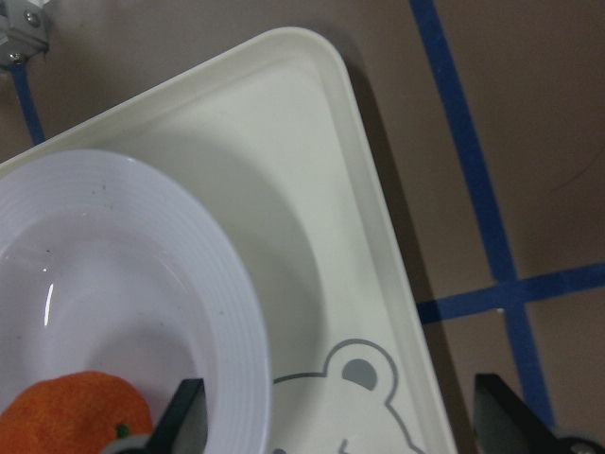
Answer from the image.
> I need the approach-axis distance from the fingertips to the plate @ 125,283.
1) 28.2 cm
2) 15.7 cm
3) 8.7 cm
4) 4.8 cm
3
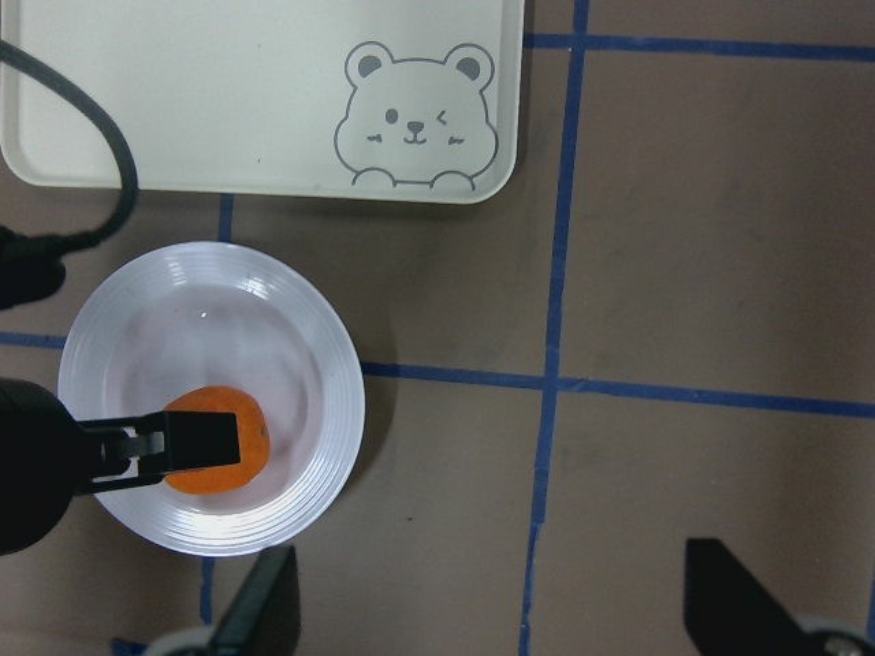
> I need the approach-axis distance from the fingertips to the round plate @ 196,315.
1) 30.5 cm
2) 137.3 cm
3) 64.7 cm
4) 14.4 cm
1
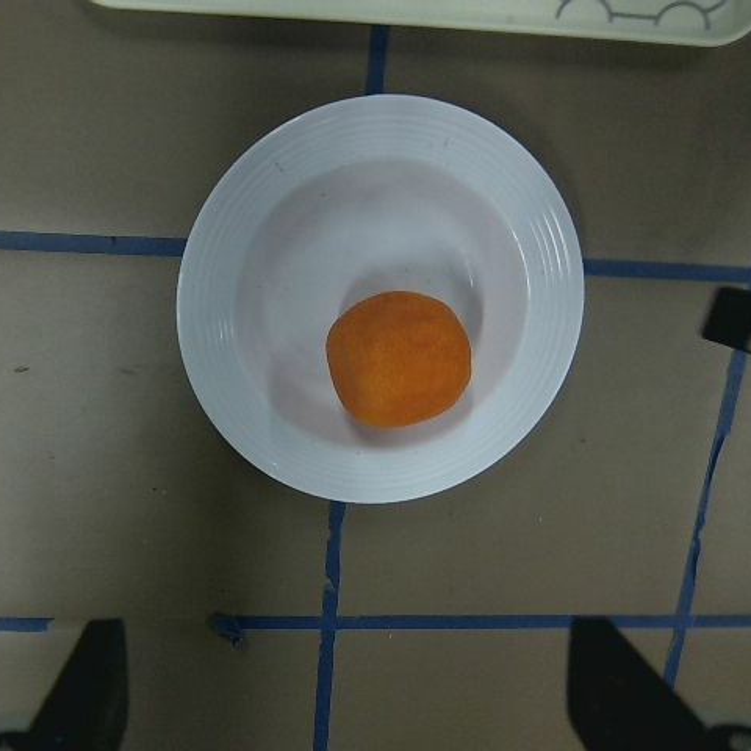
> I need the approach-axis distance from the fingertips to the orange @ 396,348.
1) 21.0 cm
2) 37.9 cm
1
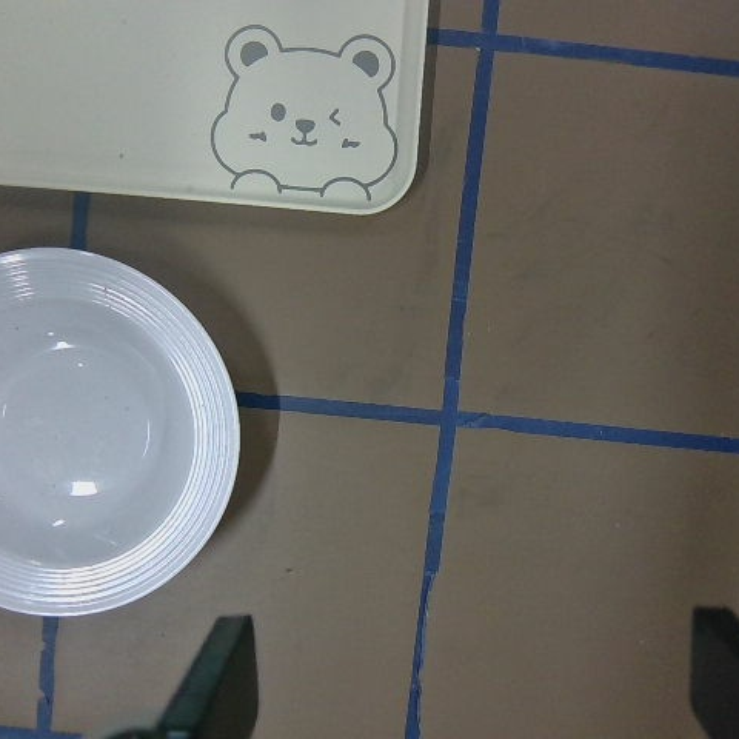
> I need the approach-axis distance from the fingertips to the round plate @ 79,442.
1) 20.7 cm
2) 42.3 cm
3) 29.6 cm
3
